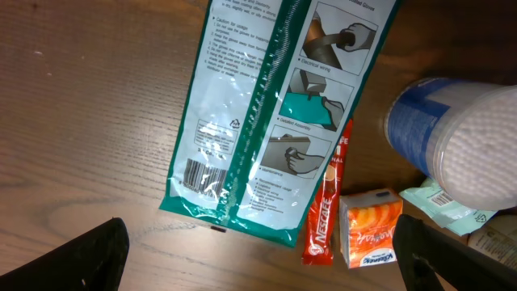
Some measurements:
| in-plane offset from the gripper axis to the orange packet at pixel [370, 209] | right by 10 cm, down by 8 cm |
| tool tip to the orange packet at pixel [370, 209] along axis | 12 cm |
